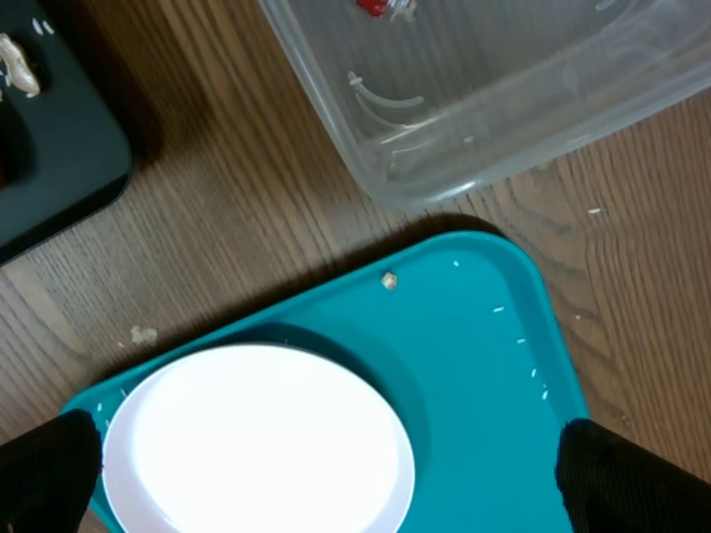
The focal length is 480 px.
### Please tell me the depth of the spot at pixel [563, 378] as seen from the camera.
291 millimeters.

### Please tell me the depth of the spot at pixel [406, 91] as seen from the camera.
241 millimeters.

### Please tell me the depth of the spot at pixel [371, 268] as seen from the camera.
259 millimeters.

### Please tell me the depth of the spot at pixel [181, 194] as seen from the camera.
249 millimeters.

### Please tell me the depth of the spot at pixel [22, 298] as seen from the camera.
260 millimeters.

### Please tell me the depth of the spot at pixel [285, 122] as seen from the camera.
243 millimeters.

